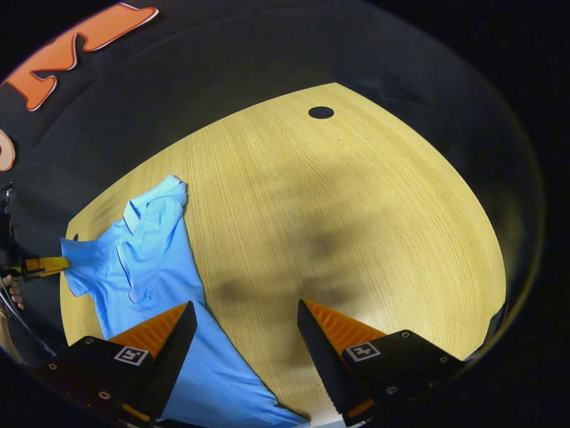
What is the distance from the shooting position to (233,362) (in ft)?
0.58

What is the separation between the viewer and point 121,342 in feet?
0.19

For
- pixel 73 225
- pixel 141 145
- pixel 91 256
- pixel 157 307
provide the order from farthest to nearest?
pixel 73 225
pixel 141 145
pixel 91 256
pixel 157 307

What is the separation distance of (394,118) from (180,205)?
0.46m

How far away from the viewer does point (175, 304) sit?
0.23 metres

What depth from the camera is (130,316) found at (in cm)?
22.4

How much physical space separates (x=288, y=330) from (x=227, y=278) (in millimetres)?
110

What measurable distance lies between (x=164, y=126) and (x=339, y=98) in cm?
42.7

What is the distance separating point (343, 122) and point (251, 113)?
22.4cm

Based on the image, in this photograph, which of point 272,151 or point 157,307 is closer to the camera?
point 157,307

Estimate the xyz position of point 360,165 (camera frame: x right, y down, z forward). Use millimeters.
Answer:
(119, -83, 286)

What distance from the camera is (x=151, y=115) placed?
0.32 metres

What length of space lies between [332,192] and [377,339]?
225 mm

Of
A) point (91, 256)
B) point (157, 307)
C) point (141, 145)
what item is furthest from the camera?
point (141, 145)

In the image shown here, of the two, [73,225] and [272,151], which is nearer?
[272,151]

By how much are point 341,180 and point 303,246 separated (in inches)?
4.75

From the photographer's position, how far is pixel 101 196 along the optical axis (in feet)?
1.48

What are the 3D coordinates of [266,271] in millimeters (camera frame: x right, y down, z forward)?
(-20, 80, 238)

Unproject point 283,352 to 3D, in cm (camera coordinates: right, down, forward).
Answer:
(0.9, 18.0, 18.1)

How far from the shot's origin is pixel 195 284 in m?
0.24

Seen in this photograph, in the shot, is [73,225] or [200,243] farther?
[73,225]

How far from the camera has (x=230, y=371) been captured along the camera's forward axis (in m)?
0.17

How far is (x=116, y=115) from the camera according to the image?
26.4 centimetres
